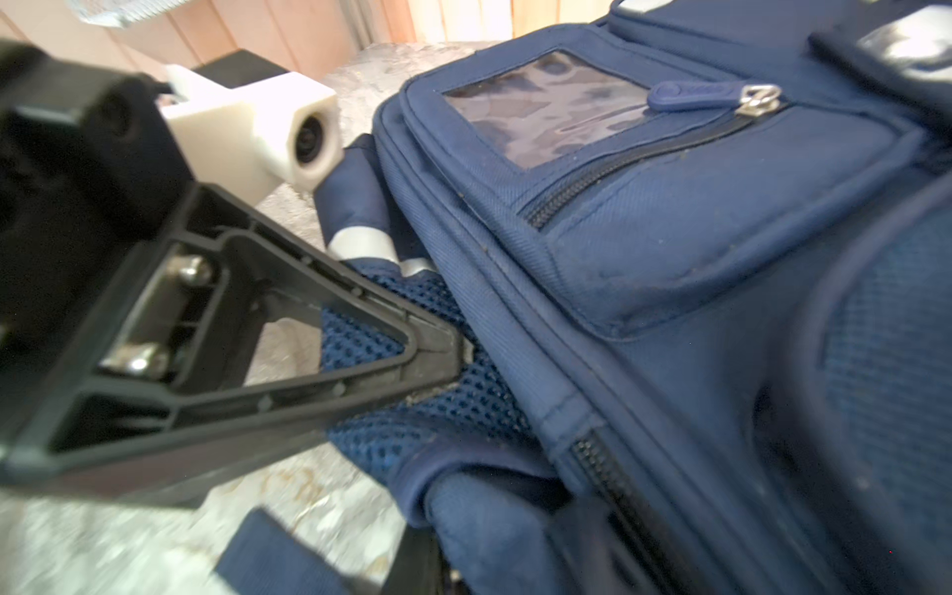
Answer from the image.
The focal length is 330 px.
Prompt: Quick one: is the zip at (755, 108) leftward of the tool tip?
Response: no

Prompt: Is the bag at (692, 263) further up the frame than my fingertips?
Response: yes

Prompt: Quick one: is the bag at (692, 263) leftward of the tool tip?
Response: no

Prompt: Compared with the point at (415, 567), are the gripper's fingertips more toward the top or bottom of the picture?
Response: top

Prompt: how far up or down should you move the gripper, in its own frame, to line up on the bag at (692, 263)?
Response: up by 5.6 centimetres

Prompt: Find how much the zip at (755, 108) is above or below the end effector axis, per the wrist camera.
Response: up by 8.9 centimetres

